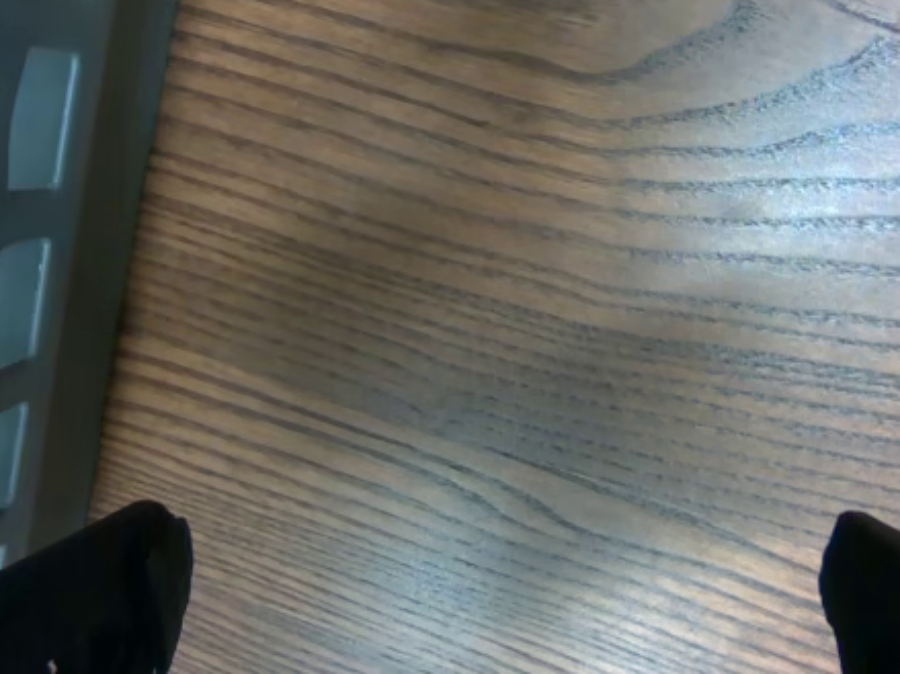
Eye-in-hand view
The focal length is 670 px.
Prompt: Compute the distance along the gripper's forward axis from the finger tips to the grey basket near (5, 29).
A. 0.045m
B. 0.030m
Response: A.

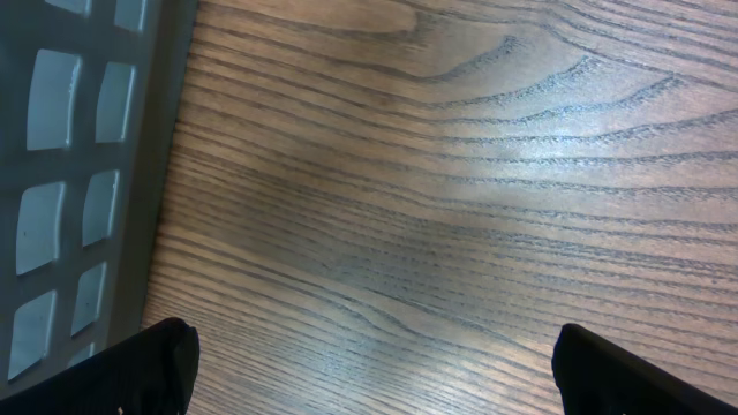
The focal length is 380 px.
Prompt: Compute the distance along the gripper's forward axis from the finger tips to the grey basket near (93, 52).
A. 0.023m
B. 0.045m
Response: B.

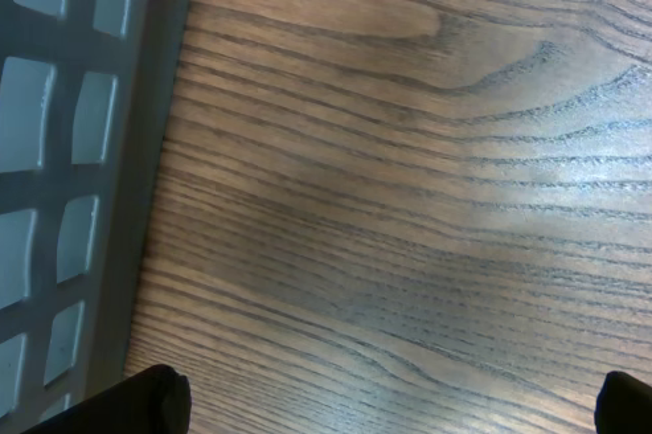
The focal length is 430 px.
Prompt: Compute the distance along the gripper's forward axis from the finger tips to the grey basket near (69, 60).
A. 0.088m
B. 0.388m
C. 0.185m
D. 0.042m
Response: D.

